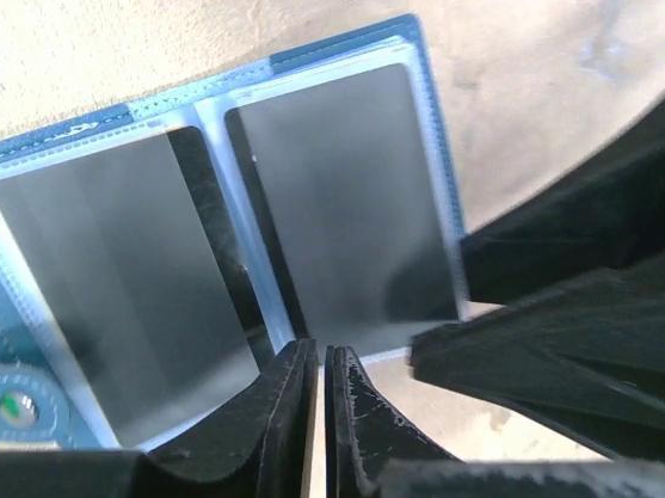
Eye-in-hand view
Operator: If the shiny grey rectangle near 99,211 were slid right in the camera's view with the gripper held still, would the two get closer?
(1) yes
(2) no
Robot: 1
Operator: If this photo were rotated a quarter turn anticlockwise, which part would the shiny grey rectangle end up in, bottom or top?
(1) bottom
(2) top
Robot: 1
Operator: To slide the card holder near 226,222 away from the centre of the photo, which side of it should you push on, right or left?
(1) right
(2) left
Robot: 1
